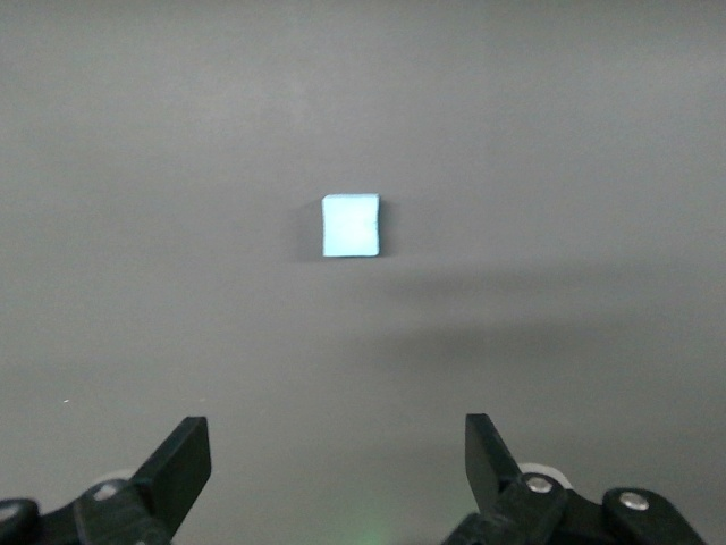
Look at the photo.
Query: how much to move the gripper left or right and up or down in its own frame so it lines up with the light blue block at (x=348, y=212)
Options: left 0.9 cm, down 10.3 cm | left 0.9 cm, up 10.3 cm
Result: left 0.9 cm, up 10.3 cm
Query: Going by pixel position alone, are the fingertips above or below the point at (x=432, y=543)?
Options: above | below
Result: above
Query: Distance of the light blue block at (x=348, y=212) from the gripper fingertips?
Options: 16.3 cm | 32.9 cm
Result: 32.9 cm
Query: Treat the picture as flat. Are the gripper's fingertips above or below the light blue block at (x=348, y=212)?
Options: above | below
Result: below
